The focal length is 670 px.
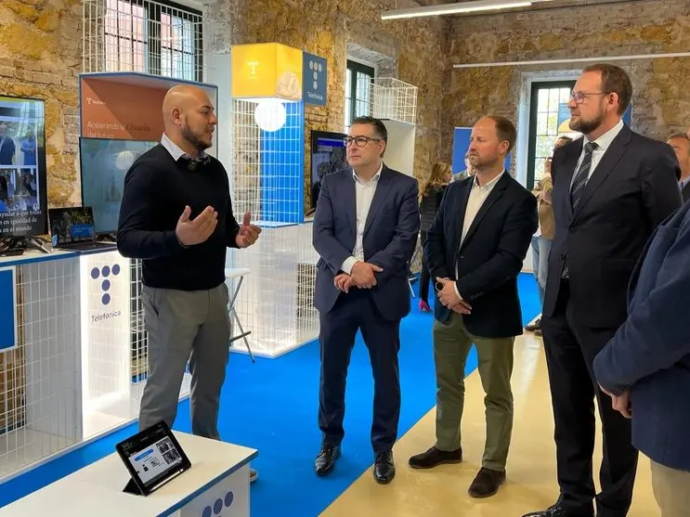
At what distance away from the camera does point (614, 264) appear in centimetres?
253

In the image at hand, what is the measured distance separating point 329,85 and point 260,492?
4.86 metres

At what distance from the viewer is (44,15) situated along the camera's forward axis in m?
3.67

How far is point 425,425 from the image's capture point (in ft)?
13.3

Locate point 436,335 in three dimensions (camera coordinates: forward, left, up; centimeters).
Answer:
(332, -45, -38)

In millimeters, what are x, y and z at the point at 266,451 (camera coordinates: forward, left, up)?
(3604, 429, -1048)

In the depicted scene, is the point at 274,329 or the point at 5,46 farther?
the point at 274,329

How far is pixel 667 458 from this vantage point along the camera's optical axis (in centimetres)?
164

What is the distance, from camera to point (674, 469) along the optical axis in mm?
1661

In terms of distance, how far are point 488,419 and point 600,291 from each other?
960 millimetres

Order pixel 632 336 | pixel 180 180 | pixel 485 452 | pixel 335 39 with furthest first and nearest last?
pixel 335 39 → pixel 485 452 → pixel 180 180 → pixel 632 336

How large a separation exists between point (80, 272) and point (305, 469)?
161 centimetres

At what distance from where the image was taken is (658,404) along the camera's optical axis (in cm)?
166

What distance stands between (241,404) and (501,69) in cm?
768

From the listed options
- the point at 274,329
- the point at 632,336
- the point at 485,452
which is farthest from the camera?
the point at 274,329

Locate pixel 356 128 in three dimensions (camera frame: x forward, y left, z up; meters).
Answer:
(3.29, -0.05, 0.64)

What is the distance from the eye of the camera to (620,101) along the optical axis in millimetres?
2644

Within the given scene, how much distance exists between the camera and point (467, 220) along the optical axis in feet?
10.5

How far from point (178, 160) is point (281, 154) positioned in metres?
3.13

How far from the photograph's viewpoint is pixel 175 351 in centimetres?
278

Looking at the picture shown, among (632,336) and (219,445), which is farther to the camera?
(219,445)

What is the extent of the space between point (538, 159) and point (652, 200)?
27.9 feet

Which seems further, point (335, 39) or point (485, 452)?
point (335, 39)
